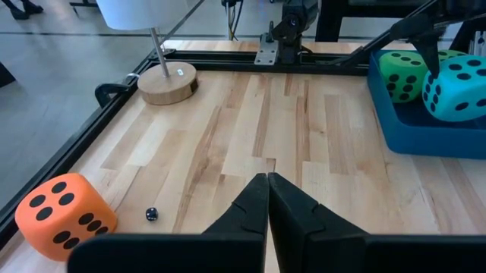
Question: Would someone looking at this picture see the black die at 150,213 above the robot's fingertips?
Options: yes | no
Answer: no

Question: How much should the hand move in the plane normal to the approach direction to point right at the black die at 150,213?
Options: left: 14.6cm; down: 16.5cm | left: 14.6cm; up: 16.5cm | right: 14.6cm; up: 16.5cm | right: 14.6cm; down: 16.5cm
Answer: left: 14.6cm; down: 16.5cm

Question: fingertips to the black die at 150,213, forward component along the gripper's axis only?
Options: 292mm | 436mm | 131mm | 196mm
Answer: 196mm

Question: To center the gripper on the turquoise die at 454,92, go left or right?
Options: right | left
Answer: right

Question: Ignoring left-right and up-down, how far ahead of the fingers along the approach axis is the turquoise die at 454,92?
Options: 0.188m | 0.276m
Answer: 0.276m

